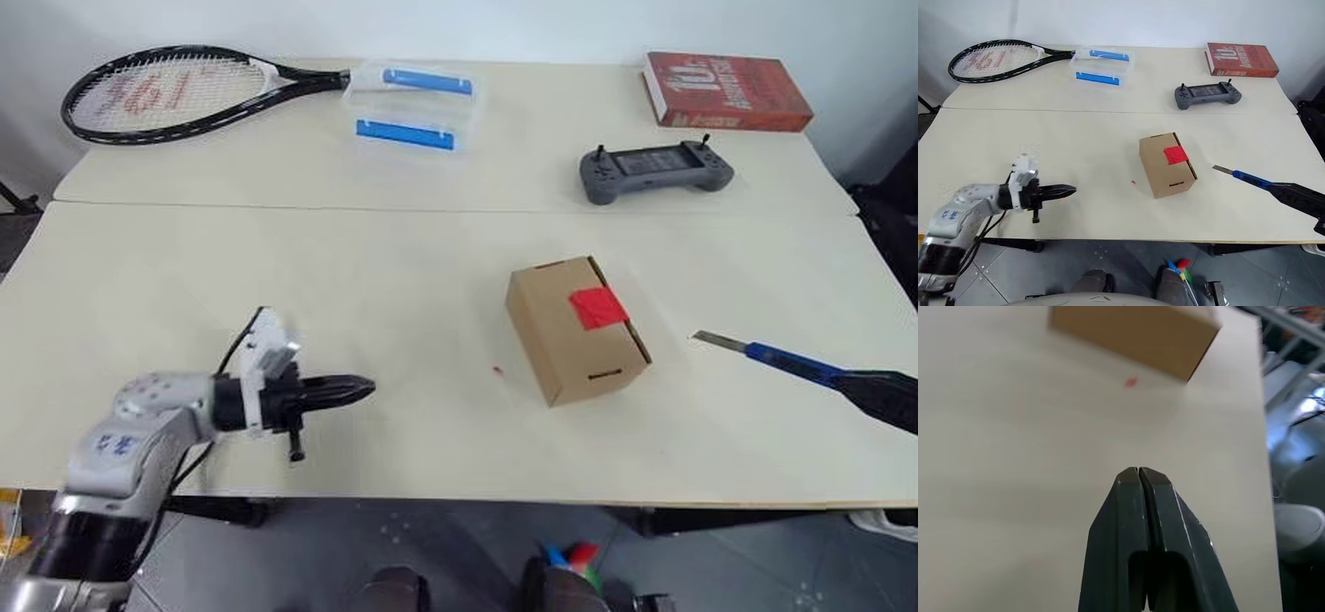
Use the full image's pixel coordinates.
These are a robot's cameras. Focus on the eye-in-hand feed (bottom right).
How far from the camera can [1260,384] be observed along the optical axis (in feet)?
0.915

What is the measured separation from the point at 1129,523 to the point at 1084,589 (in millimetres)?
18

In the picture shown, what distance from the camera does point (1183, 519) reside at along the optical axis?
66 millimetres

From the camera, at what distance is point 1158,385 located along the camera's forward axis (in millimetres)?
207

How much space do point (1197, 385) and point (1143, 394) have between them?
0.064 meters

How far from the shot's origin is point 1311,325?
988 mm

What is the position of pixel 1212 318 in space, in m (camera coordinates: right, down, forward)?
(0.077, -0.118, 0.208)

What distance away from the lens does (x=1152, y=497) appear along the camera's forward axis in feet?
0.230

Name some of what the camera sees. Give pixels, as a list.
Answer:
- box (1134, 332)

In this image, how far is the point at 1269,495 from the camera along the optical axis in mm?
170

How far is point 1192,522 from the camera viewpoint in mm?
66

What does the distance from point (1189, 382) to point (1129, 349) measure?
61 millimetres

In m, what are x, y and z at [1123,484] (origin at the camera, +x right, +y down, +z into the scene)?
(0.000, 0.007, 0.074)

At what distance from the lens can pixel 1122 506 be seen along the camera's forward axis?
0.066 meters
